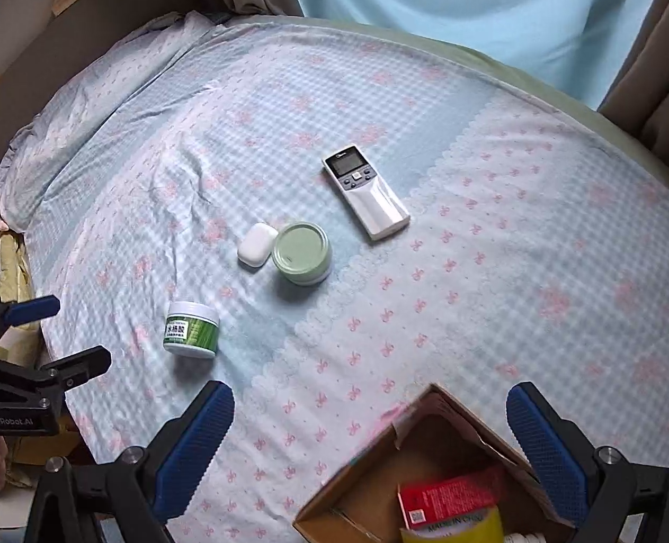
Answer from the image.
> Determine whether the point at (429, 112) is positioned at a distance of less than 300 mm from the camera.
no
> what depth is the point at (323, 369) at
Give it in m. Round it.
0.36 m
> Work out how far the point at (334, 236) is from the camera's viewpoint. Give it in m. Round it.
0.42 m
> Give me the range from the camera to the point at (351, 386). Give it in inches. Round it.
13 in
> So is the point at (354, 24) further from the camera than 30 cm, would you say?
yes
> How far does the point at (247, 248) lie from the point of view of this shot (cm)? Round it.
42 cm
